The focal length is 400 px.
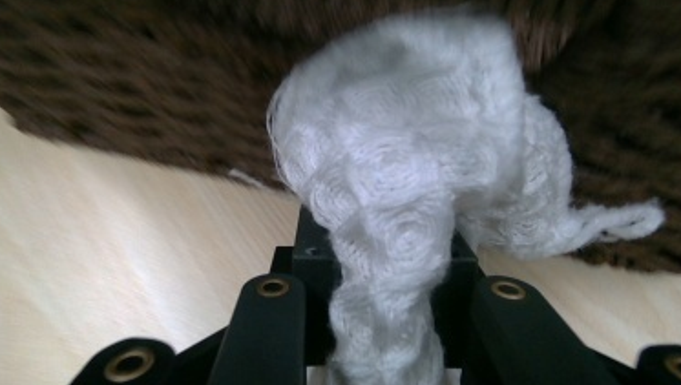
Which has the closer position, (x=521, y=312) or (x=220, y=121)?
(x=521, y=312)

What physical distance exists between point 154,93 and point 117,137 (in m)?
0.04

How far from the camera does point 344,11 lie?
0.07m

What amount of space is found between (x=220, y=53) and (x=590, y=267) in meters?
0.15

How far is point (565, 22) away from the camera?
0.213 feet

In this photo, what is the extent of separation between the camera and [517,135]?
6.7cm

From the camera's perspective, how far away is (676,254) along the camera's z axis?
129 mm

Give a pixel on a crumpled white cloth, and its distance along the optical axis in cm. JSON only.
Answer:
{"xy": [417, 159], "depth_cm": 6.6}

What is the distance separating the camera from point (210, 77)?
0.10 metres

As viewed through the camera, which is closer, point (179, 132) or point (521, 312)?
point (521, 312)

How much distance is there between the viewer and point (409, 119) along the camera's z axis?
6.7 centimetres

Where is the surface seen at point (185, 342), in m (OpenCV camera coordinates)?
(-0.050, 0.049, 0.127)

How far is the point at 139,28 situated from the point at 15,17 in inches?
1.36

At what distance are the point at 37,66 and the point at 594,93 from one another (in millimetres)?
145

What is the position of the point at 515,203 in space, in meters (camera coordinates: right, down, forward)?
(0.034, 0.002, 0.078)

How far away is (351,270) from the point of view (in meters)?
0.07

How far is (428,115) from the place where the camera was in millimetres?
66

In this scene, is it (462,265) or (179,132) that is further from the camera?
(179,132)
